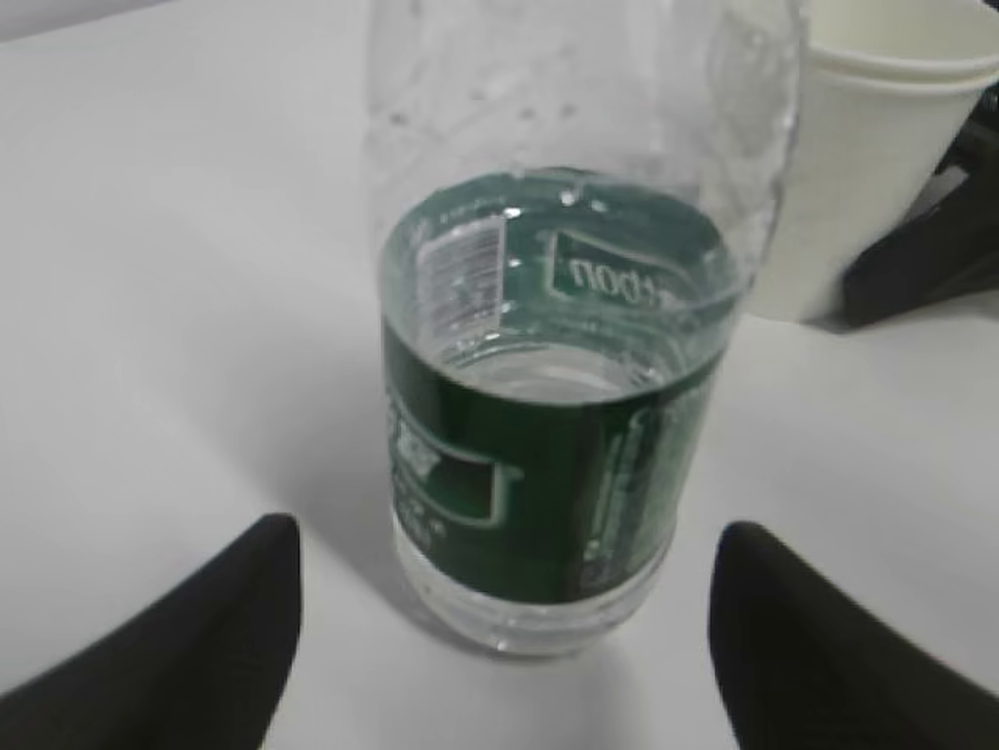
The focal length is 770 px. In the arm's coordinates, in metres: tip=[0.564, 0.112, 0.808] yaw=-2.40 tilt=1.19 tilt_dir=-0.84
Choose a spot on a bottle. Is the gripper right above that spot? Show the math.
Bottle: at (554, 453)
Spot straight below the gripper: (513, 551)
Gap right in the image ≈ 0.005 m
Gap up in the image ≈ 0.004 m
Image right, in the arm's axes = (cos(yaw), sin(yaw)) = (cos(-2.40), sin(-2.40)) = (-0.737, -0.675)
Image up, in the arm's axes = (-sin(yaw), cos(yaw)) = (0.675, -0.737)
Move = gap right × image right + gap up × image up = 0.005 × (-0.737, -0.675) + 0.004 × (0.675, -0.737) = (-0.001, -0.006) m
Target = tip + move = (0.564, 0.112) + (-0.001, -0.006) = (0.563, 0.106) m
Distance to move = √((-0.001)² + (-0.006)²) = 0.006 m
Lined up (within 0.02 m)? 0.006 < 0.02, so yes
